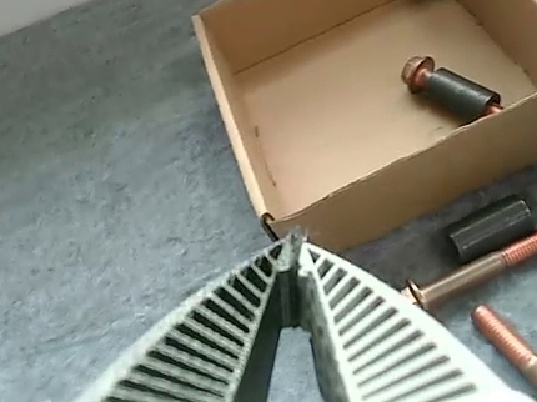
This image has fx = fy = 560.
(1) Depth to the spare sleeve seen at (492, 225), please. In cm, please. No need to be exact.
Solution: 23 centimetres.
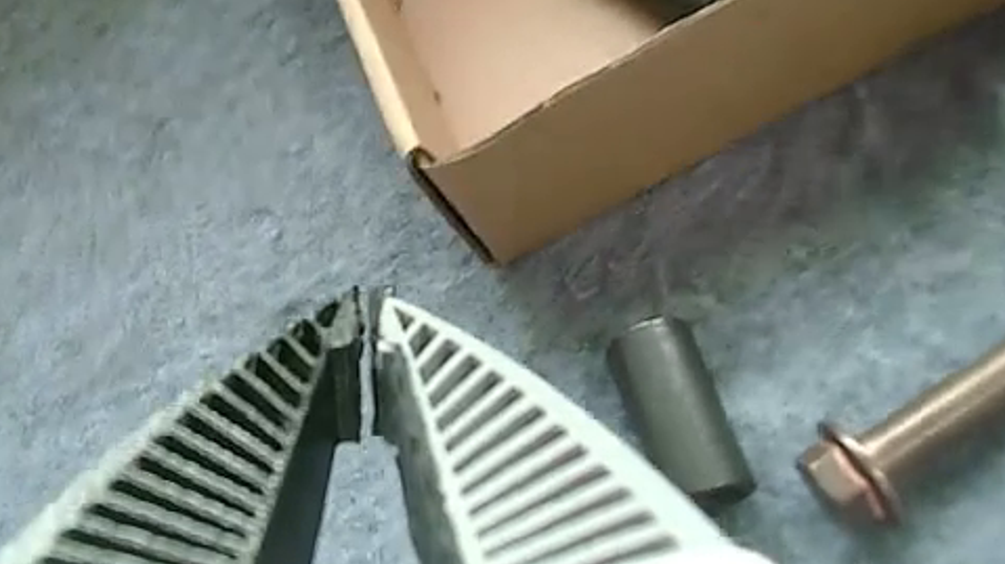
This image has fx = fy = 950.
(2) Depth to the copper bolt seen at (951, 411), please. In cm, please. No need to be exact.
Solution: 16 centimetres.
